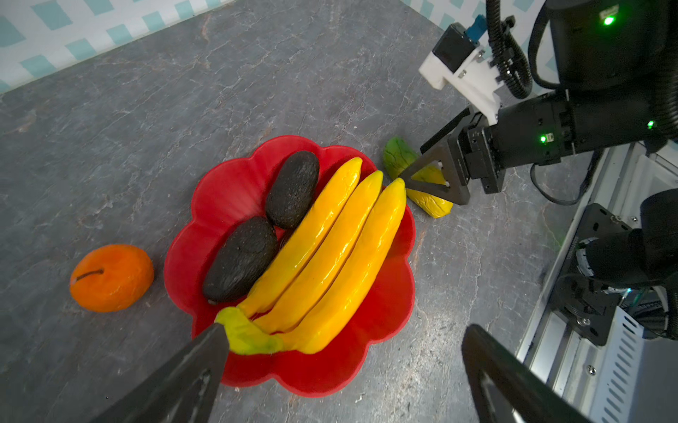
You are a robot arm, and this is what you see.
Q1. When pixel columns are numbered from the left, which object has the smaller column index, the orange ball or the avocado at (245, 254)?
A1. The orange ball

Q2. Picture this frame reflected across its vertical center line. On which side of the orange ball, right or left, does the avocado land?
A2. Left

